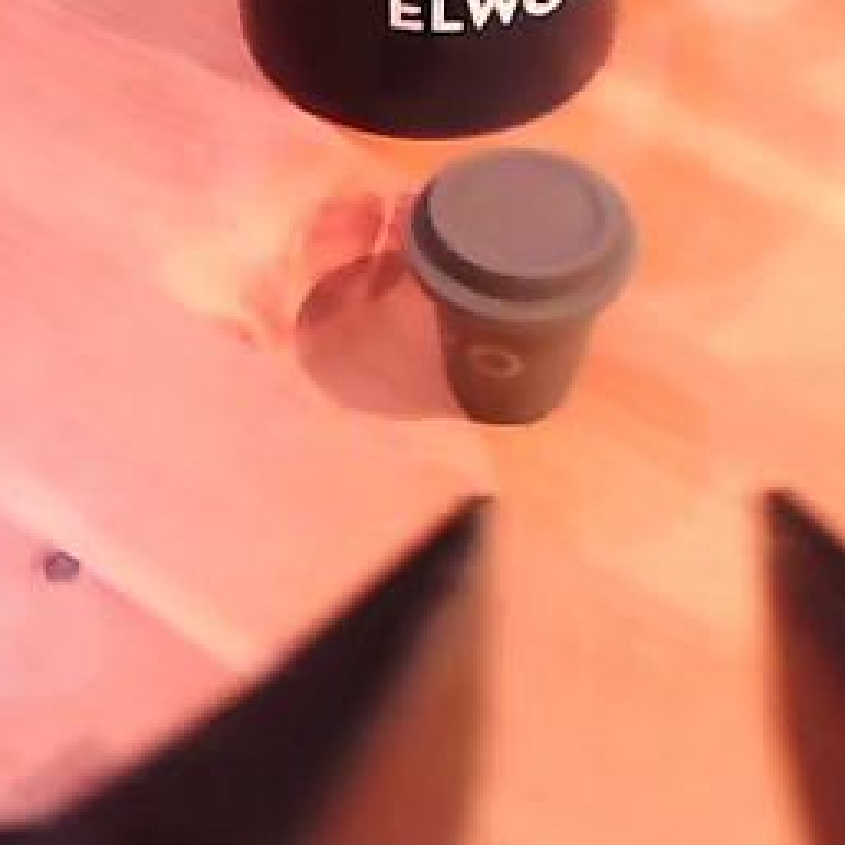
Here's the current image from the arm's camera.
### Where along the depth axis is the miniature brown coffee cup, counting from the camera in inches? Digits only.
8.9

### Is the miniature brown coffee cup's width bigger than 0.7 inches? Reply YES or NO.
YES

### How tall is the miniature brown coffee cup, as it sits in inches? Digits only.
1.6

